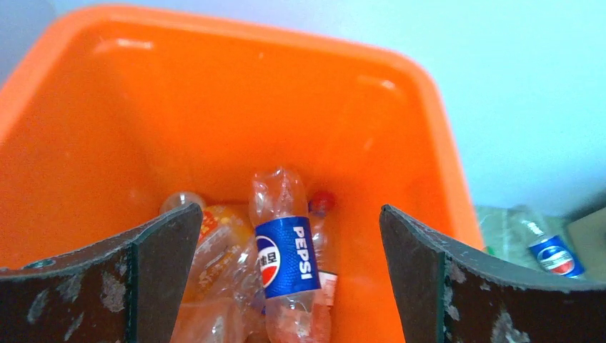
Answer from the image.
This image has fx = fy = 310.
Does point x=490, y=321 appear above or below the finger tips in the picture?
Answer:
In the picture, point x=490, y=321 is below the finger tips.
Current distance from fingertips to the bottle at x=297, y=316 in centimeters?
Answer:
The distance separating the bottle at x=297, y=316 from the fingertips is 18.0 cm.
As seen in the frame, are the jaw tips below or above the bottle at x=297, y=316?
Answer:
The jaw tips appear above the bottle at x=297, y=316 in the frame.
